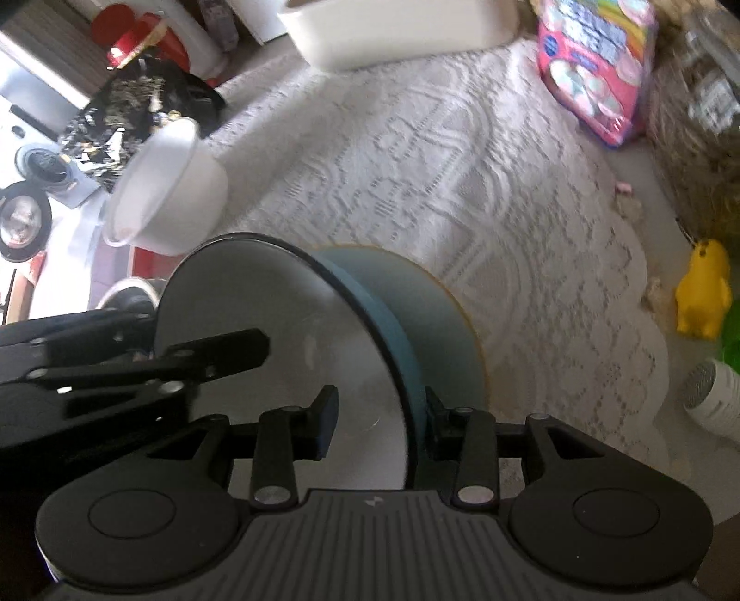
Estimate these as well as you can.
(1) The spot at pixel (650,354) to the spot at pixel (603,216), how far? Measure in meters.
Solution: Estimated: 0.099 meters.
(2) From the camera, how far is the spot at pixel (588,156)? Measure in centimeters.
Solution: About 20.7 centimeters from the camera.
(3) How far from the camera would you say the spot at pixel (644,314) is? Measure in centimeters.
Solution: That's 16.9 centimeters.
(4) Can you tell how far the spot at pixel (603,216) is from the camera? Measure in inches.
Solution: It's roughly 7.6 inches from the lens.
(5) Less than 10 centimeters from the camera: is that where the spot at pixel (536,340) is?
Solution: No.
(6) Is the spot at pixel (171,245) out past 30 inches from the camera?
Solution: No.
